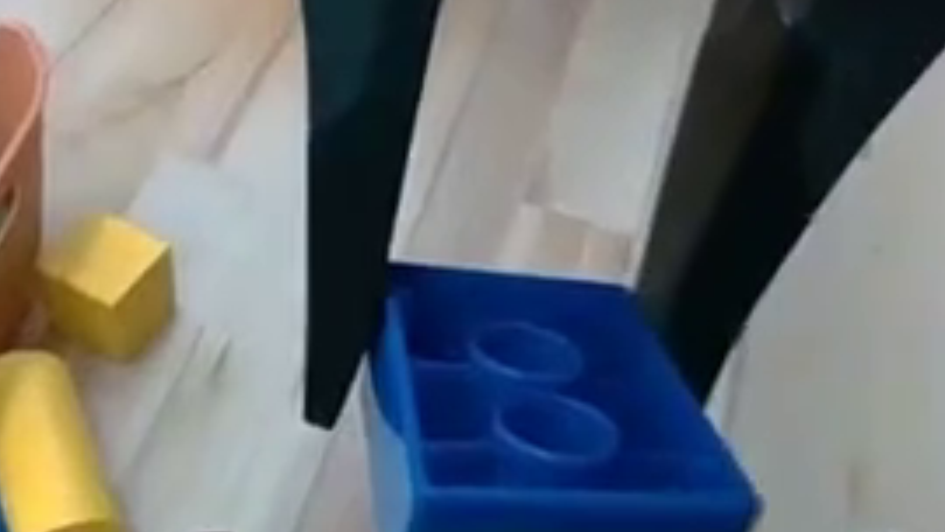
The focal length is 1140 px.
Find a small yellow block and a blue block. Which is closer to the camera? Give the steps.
Small yellow block: at (103, 271), depth ≈ 34.4 cm
Blue block: at (554, 467), depth ≈ 10.9 cm
Comparison: 10.9 < 34.4
Closer to the camera: blue block
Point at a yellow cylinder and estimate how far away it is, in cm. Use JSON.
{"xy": [57, 502], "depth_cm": 30.3}
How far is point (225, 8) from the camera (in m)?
0.468
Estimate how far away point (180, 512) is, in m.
0.335
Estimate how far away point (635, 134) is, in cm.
45.8
